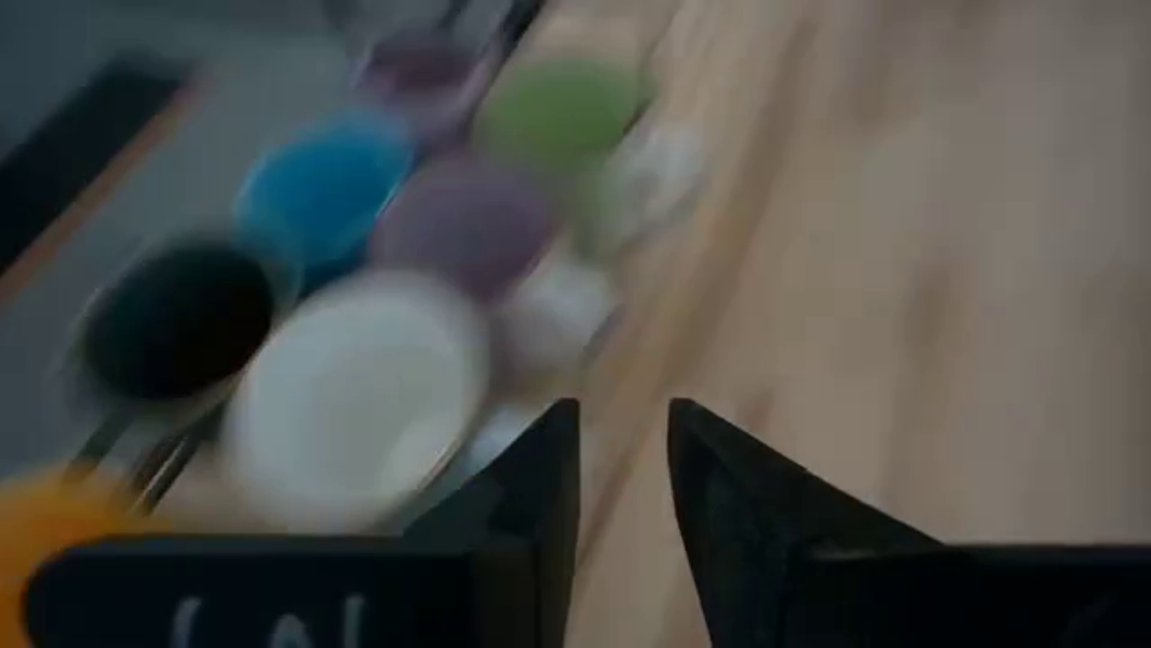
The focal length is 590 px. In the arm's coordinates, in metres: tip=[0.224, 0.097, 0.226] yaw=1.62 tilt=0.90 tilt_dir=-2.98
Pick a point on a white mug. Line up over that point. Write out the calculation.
White mug: pixel (360, 396)
Going straight down, the gripper lands at: (665, 591)
Gap right in the picture ≈ -0.096 m
Gap up in the picture ≈ 0.044 m
Picture right, in the arm's axes = (cos(yaw), sin(yaw)) = (cos(1.62), sin(1.62)) = (-0.049, 0.999)
Picture up, in the arm's axes = (-sin(yaw), cos(yaw)) = (-0.999, -0.049)
Move = gap right · picture right + gap up · picture up = -0.096 · (-0.049, 0.999) + 0.044 · (-0.999, -0.049) = (-0.039, -0.098) m
Goal = tip + move = (0.224, 0.097) + (-0.039, -0.098) = (0.185, -0.001) m
Length of the move = √((-0.039)² + (-0.098)²) = 0.105 m
Lined up before moving (within 0.02 m)? 0.105 ≥ 0.02, so no
